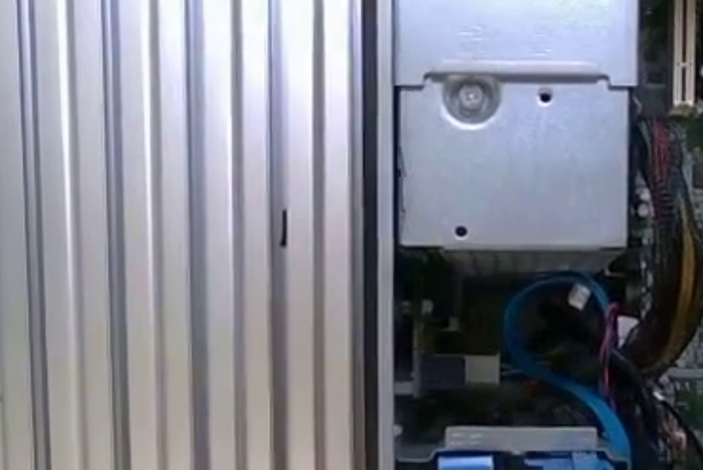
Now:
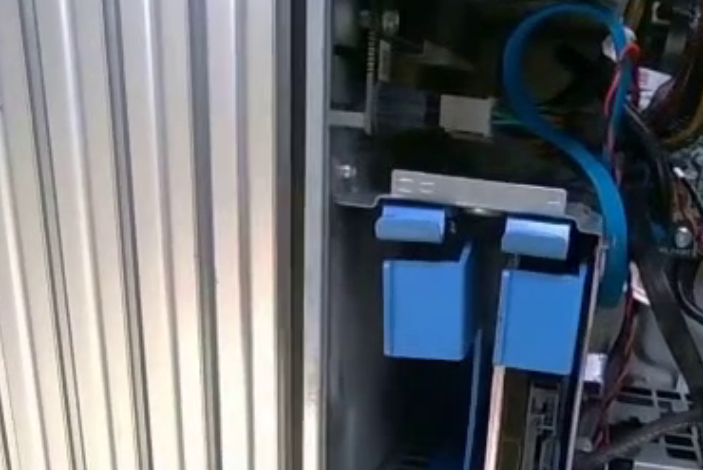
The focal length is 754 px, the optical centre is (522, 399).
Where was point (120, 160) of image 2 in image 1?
[119, 435]
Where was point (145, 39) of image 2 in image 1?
[148, 326]
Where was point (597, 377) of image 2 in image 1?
out of view
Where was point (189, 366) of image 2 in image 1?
out of view
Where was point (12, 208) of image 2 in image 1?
out of view
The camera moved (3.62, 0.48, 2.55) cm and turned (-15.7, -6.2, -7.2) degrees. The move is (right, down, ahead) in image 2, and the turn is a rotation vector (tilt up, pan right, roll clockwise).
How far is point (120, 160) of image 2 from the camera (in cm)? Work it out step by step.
Same point in image 1: (119, 435)
Lens distortion: small
Corrected for the turn = (119, 435) rotated by (15.7, 6.2, 7.2) degrees = (219, 184)
Parallax in x = 219 - 120 = 99 px
Pixels from centre = 219 - 522 = -303 px
Depth = (focal length × move right - pixels from centre × move ahead) / parallax = (754 × 3.62 - (-303) × 2.55) / 99 = (2729.48 - (-772.65)) / 99 = 3502.13 / 99 = 35.4 cm
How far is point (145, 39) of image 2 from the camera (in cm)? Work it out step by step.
Same point in image 1: (148, 326)
Lens distortion: small
Corrected for the turn = (148, 326) rotated by (15.7, 6.2, 7.2) degrees = (247, 71)
Parallax in x = 247 - 145 = 102 px
Pixels from centre = 247 - 522 = -275 px
Depth = (focal length × move right - pixels from centre × move ahead) / parallax = (754 × 3.62 - (-275) × 2.55) / 102 = (2729.48 - (-701.25)) / 102 = 3430.73 / 102 = 33.6 cm
